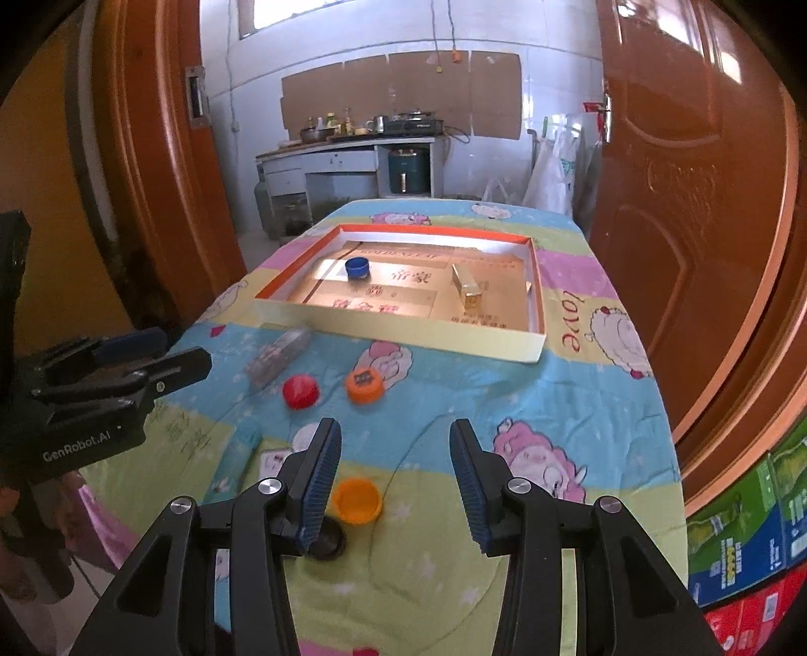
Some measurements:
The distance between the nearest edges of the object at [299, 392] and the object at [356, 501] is 0.079 m.
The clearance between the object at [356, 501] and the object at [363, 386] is 0.070 m.
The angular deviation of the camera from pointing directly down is 52°.
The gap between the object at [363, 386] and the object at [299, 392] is 0.024 m.
